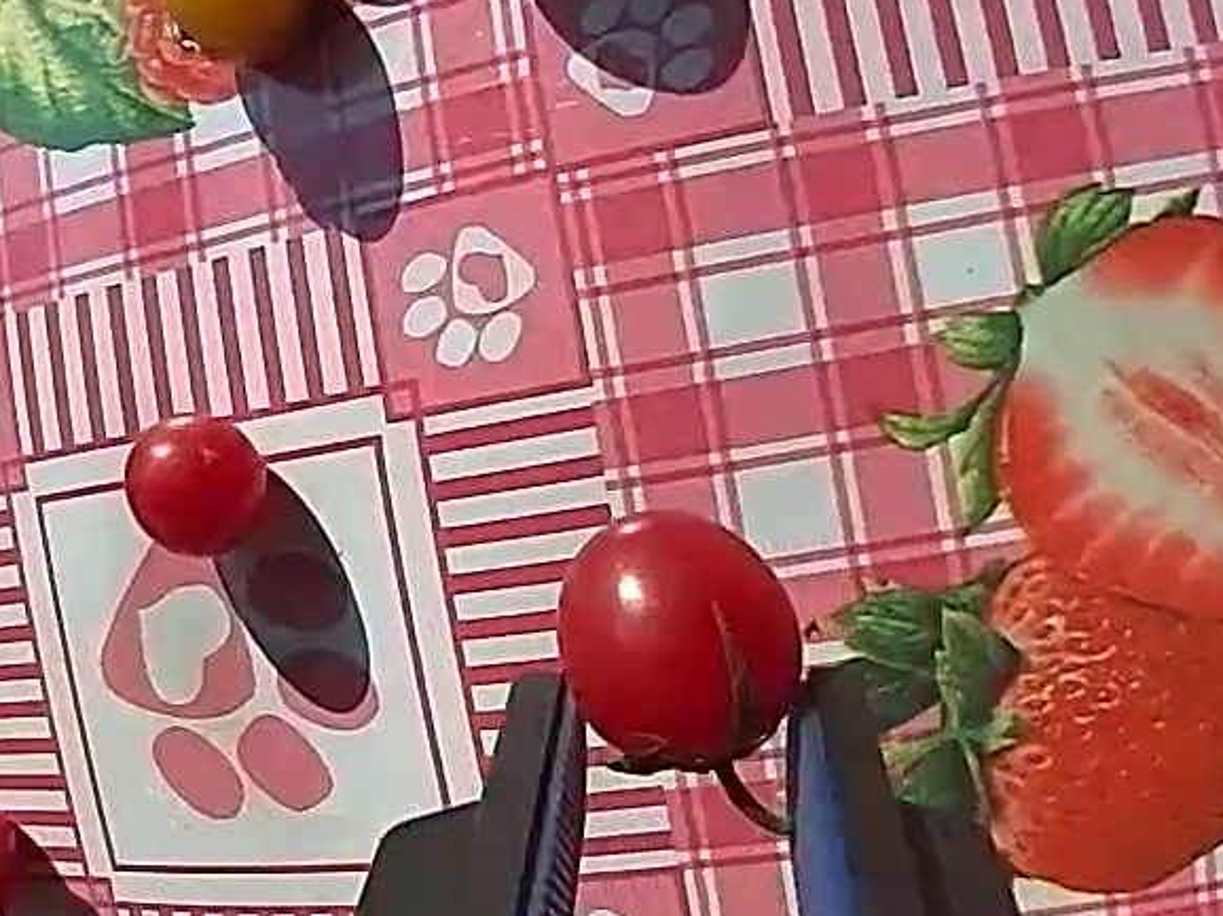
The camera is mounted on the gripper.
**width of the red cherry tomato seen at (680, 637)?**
Probably around 2.2 centimeters.

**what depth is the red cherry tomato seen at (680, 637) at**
Estimated at 11.2 centimeters.

